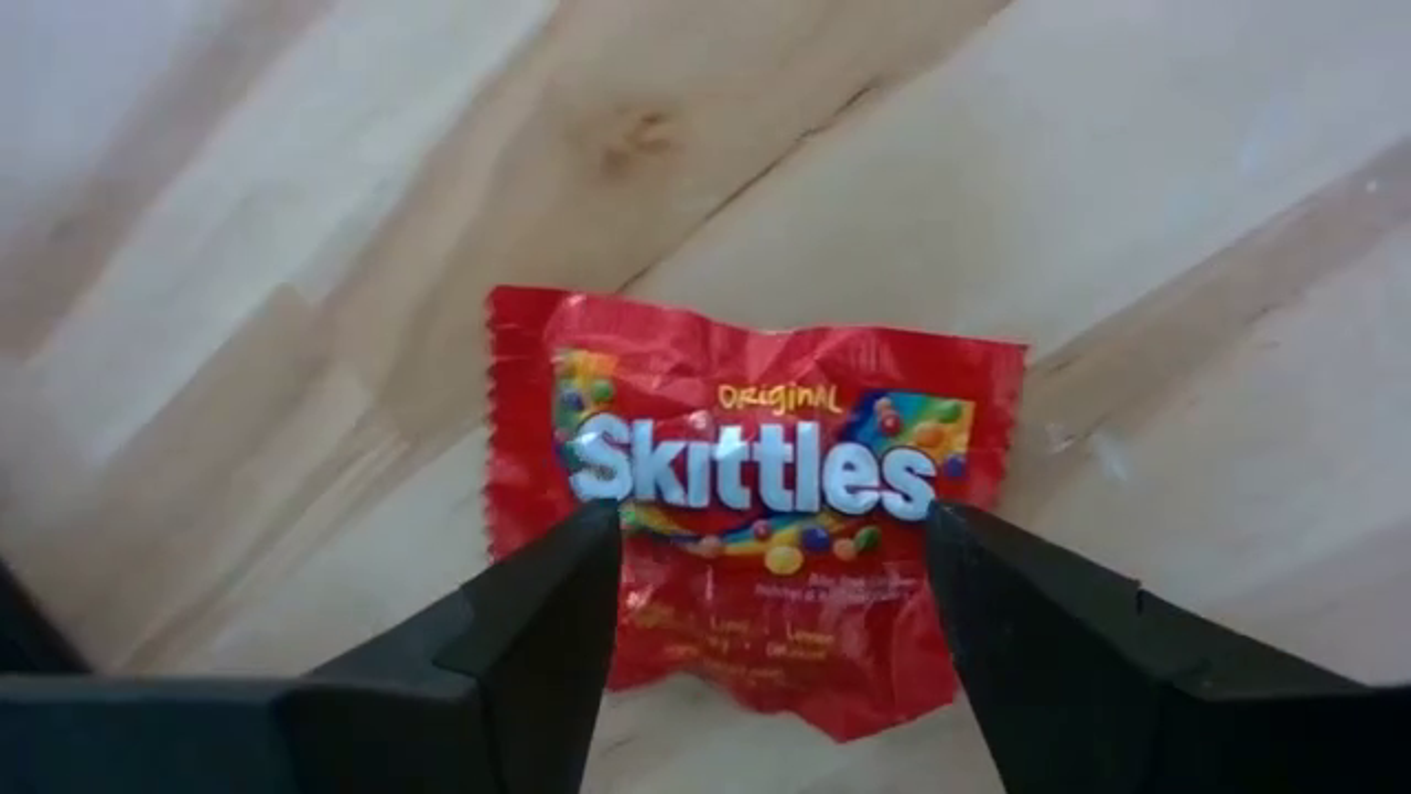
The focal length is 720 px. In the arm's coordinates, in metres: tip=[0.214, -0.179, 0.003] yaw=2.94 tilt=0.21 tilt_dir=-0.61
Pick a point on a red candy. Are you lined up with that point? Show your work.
Red candy: pixel (728, 426)
Going straight down, the gripper lands at: (778, 528)
Error right in the image ≈ -0.008 m
Error up in the image ≈ 0.016 m
Image right, in the arm's axes = (cos(yaw), sin(yaw)) = (cos(2.94), sin(2.94)) = (-0.980, 0.200)
Image up, in the arm's axes = (-sin(yaw), cos(yaw)) = (-0.200, -0.980)
Move = error right × image right + error up × image up = -0.008 × (-0.980, 0.200) + 0.016 × (-0.200, -0.980) = (0.005, -0.017) m
New position = tip + move = (0.214, -0.179) + (0.005, -0.017) = (0.219, -0.196) m
Distance to move = √(0.005² + (-0.017)²) = 0.018 m
Lined up (within 0.02 m)? 0.018 < 0.02, so yes
